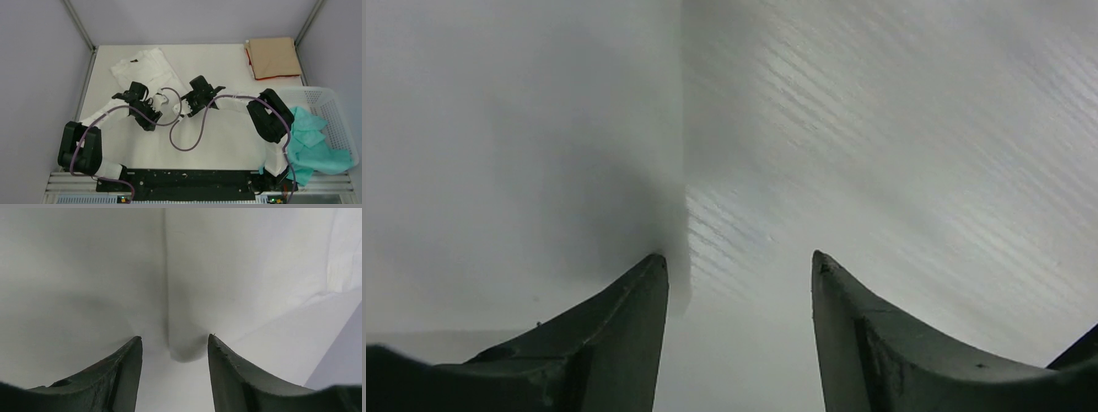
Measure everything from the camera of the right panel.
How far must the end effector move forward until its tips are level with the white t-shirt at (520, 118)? about 33 mm
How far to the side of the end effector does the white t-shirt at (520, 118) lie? 68 mm left
